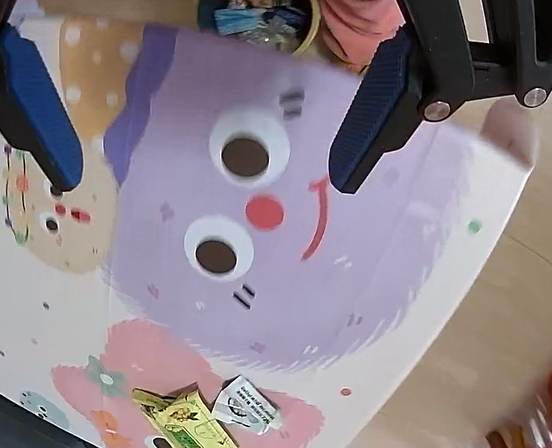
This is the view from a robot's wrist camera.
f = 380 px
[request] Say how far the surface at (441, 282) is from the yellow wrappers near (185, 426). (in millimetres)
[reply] 360 mm
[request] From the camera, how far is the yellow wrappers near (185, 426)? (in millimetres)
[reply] 435 mm
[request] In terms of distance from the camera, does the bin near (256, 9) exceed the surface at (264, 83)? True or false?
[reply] true
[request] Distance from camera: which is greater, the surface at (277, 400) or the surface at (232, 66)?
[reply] the surface at (277, 400)
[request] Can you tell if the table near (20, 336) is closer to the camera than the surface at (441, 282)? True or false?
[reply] false
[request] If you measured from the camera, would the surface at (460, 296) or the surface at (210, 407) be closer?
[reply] the surface at (460, 296)
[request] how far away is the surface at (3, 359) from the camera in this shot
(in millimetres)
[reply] 504 mm
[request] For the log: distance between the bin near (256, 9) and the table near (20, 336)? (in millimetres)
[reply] 798 mm
